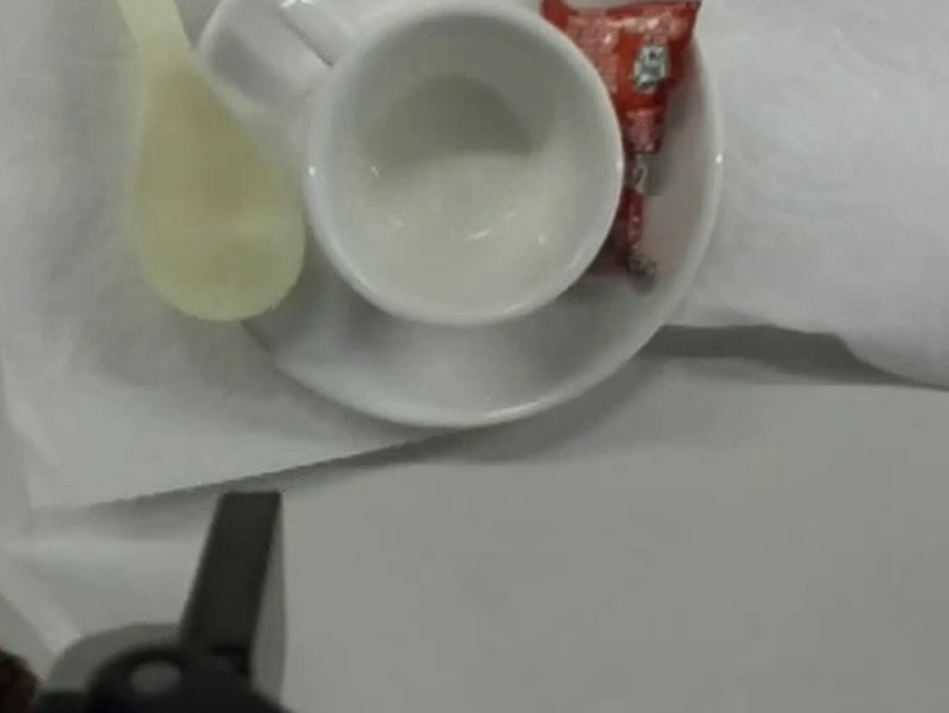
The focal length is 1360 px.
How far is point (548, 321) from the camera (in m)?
0.32
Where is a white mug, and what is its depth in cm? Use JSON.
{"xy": [459, 125], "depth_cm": 31.4}
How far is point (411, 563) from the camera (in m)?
0.34
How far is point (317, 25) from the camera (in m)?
0.30
